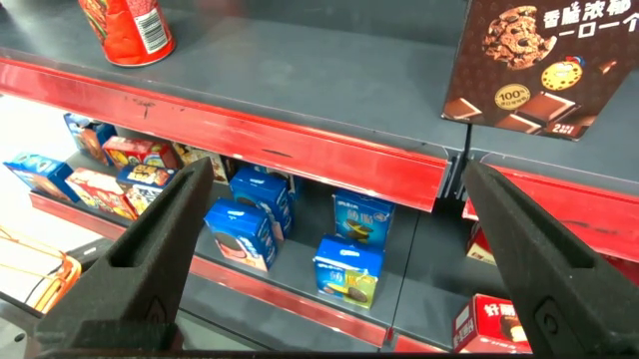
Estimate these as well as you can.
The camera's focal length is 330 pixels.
Of the surface at [75, 244] and the surface at [294, 54], is the latter farther from the camera?
Options: Yes | No
No
Between the surface at [488, 320] and the surface at [294, 54], what's the distance?
Options: 591 mm | 419 mm
419 mm
checking depth order, the surface at [488, 320] or the surface at [589, 280] nearer the camera?
Options: the surface at [488, 320] | the surface at [589, 280]
the surface at [589, 280]
Nearer to camera: the surface at [255, 120], or the surface at [65, 251]?
Options: the surface at [255, 120] | the surface at [65, 251]
the surface at [255, 120]
Distance from the surface at [420, 279] to the surface at [255, 120]?
Options: 447 mm | 122 mm | 234 mm
447 mm
How far apart are the surface at [65, 251] and the surface at [75, 244] in real space, point to point?
Options: 185 mm | 104 mm | 59 mm | 33 mm
33 mm
Estimate how far from the lens the surface at [420, 279] is.
Options: 348 mm | 572 mm | 211 mm
572 mm
